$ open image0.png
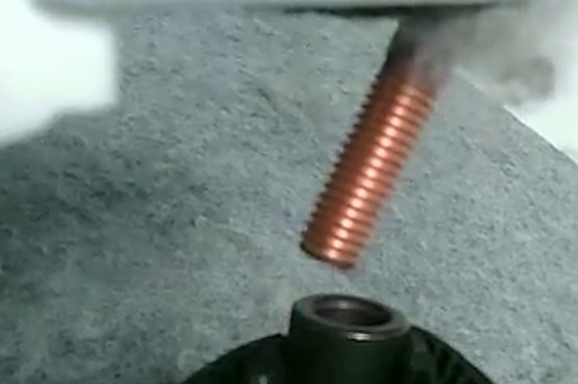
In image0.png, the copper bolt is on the right.
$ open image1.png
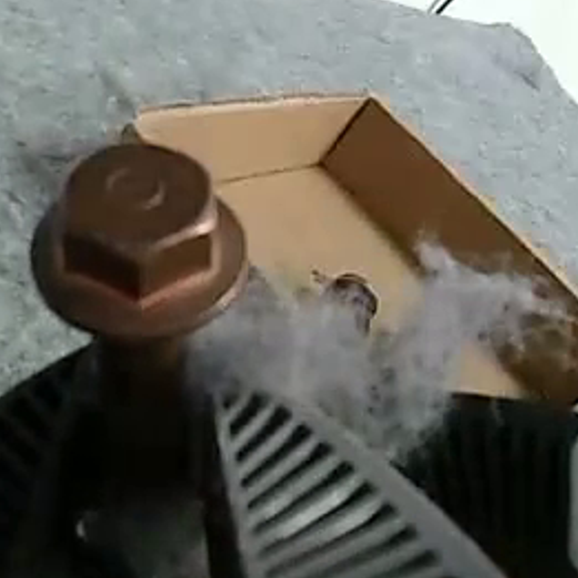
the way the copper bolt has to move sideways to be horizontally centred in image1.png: right.
